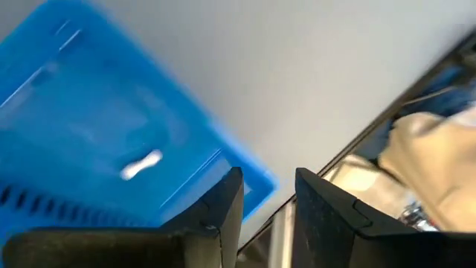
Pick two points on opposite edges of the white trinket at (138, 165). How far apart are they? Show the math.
True size ≈ 3.1 cm
Endpoints: (121, 176), (161, 153)
Size in pixels = √((161 − 121)² + (176 − 153)²) = 46 px
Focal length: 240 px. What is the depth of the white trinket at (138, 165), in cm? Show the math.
Depth = focal length × true size ÷ size in pixels = 240 × 3.1 ÷ 46 = 16.2 cm
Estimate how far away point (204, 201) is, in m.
0.07
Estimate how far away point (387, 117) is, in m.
0.33
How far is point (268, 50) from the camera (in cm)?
17.4
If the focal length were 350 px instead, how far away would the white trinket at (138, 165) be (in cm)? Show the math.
Depth = focal length × true size ÷ size in pixels = 350 × 3.1 ÷ 46 = 23.6 cm
